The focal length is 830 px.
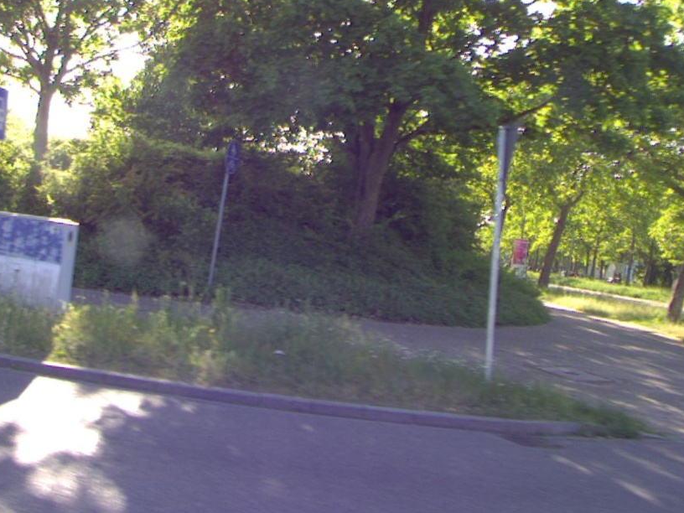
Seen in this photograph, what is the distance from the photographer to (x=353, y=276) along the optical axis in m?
17.2

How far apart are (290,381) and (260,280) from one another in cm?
685

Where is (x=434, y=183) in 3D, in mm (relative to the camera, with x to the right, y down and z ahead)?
(2349, -1842, 22329)

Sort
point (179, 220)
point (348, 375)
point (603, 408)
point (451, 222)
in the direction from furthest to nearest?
point (451, 222) → point (179, 220) → point (603, 408) → point (348, 375)

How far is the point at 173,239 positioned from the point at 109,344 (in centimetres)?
680

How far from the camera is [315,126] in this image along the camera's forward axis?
15749mm

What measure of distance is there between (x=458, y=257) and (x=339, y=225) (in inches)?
137

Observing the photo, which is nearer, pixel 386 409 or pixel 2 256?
pixel 386 409

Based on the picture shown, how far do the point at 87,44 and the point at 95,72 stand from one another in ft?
3.28

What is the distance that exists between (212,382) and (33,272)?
2904 millimetres

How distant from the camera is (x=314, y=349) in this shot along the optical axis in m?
9.37

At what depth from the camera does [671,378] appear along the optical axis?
14783 mm

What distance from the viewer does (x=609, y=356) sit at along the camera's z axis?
16.3 metres

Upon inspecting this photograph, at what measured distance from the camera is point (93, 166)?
15.8 meters

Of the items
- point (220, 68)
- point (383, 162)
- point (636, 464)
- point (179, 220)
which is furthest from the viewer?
point (383, 162)

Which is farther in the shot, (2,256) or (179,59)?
(179,59)

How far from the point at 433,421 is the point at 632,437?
2296 millimetres

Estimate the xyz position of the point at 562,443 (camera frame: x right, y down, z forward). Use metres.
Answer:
(2.08, 1.73, 8.36)

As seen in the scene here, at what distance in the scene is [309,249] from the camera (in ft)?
58.9

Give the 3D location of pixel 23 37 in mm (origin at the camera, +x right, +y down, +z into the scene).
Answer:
(-7848, -5209, 19474)

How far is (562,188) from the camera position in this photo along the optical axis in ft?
132

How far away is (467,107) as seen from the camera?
43.3 feet

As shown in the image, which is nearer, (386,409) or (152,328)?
(386,409)
